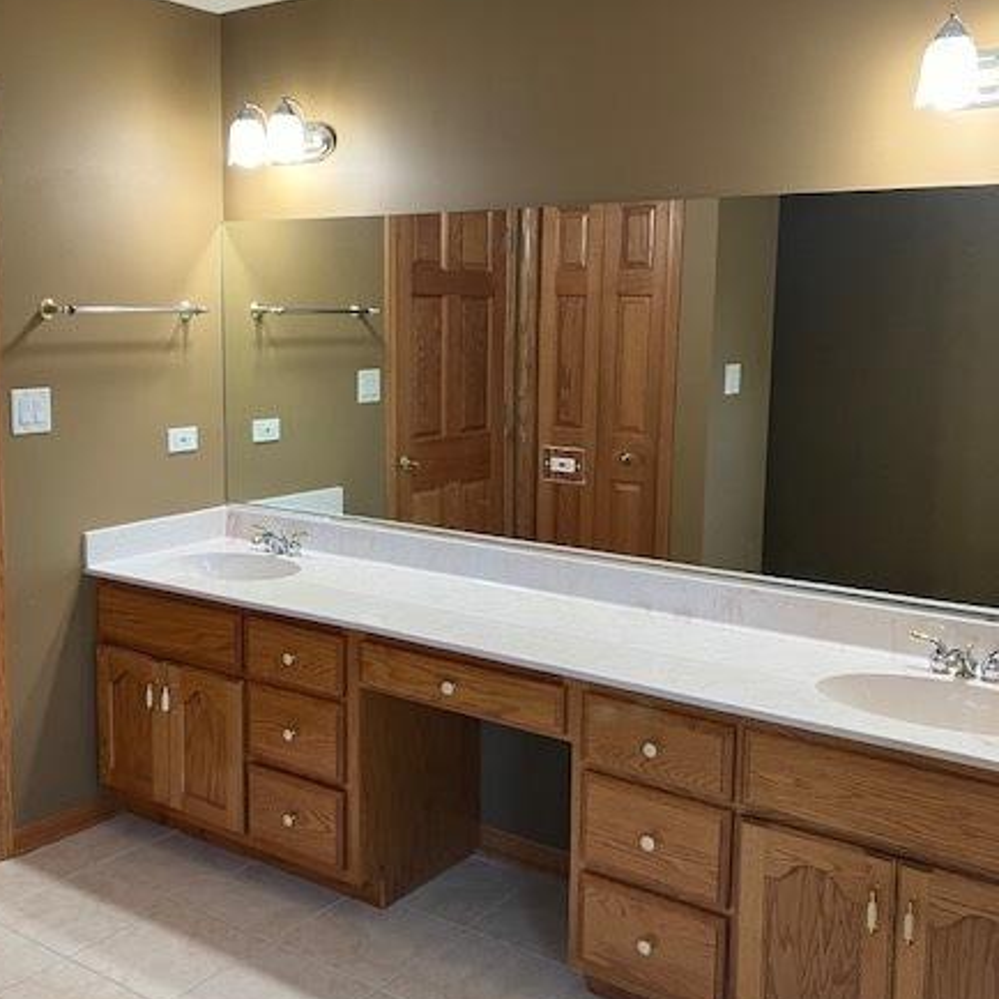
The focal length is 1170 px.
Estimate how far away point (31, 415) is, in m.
3.184
